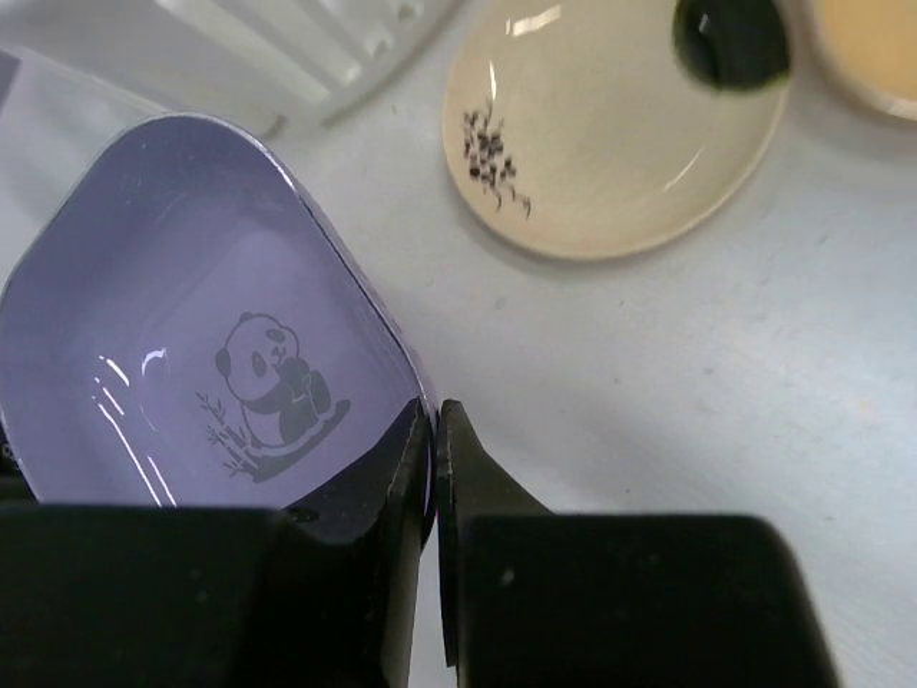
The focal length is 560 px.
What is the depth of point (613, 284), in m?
0.254
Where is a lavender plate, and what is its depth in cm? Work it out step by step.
Pixel: (202, 316)
Edge pixels: (13, 450), (328, 238)
Apparent span = sqrt((328 - 13)^2 + (450 - 238)^2) = 380 px
Actual span ≈ 12.6 cm
Distance from the camera = focal length * actual span / apparent span = 560 * 12.6 / 380 = 18.6 cm
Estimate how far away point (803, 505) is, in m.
0.219
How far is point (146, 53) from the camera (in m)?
0.226
